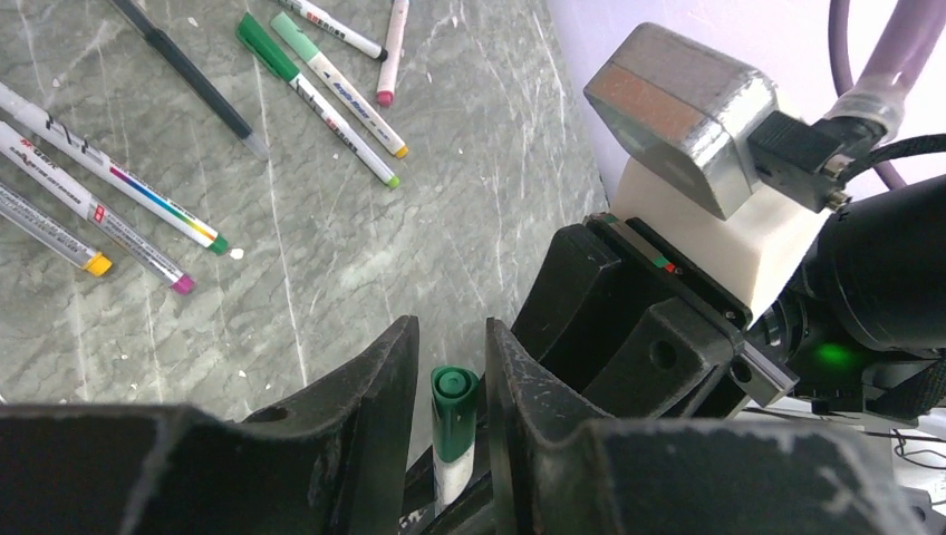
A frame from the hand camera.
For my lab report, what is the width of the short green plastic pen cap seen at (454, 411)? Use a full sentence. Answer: From the image, the width of the short green plastic pen cap seen at (454, 411) is estimated at 1.1 centimetres.
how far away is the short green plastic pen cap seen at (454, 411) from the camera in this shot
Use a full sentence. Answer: The short green plastic pen cap seen at (454, 411) is at a depth of 12.3 centimetres.
